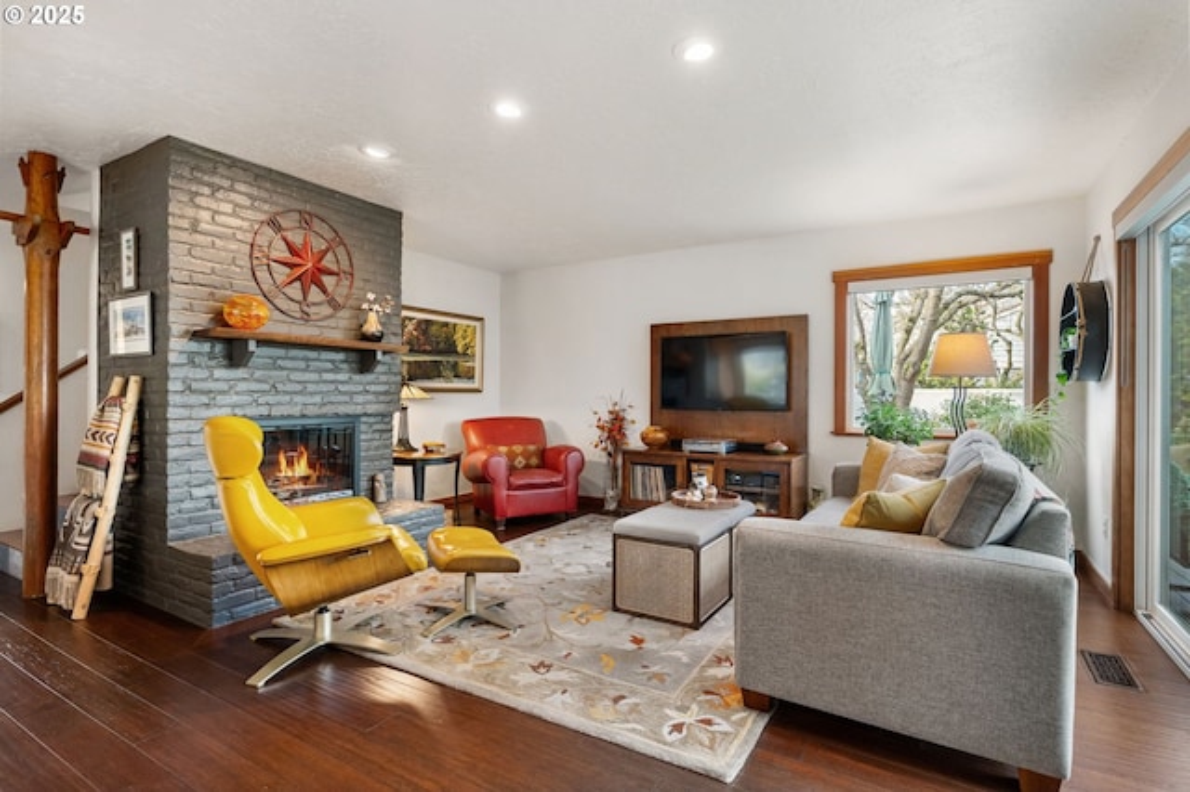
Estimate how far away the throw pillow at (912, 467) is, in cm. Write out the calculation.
Edge pixels: (882, 467), (944, 466)
Actual span ≈ 33.7 cm
Apparent span = √((944 - 882)² + (467 - 466)²) = 62 px
Focal length ≈ 600 px
Depth = focal length · actual span / apparent span = 600 · 33.7 / 62 = 326.1 cm
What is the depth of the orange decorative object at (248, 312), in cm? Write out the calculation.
Edge pixels: (220, 311), (270, 311)
Actual span ≈ 26.8 cm
Apparent span = 270 - 220 = 50 px
Depth = focal length · actual span / apparent span = 600 · 26.8 / 50 = 321.6 cm
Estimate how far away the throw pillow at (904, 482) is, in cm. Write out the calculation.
Edge pixels: (879, 490), (930, 481)
Actual span ≈ 24.4 cm
Apparent span = √((930 - 879)² + (490 - 481)²) = 52 px
Depth = focal length · actual span / apparent span = 600 · 24.4 / 52 = 281.5 cm
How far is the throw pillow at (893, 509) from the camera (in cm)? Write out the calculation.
Edge pixels: (840, 524), (945, 481)
Actual span ≈ 39.0 cm
Apparent span = √((945 - 840)² + (524 - 481)²) = 113 px
Depth = focal length · actual span / apparent span = 600 · 39.0 / 113 = 207.1 cm
